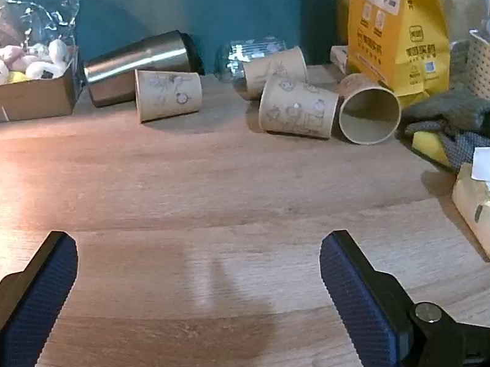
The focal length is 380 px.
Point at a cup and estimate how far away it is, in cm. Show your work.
Pixel: (297, 108)
Opposite edges: (261, 100), (334, 116)
Size in the image = sqrt((334 - 261)^2 + (116 - 100)^2) = 75 px
Actual size: about 8.4 cm
Distance = focal length * actual size / size in the image = 380 * 8.4 / 75 = 42.6 cm
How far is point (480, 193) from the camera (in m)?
0.252
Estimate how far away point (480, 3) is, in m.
0.366
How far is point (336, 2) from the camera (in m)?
0.584
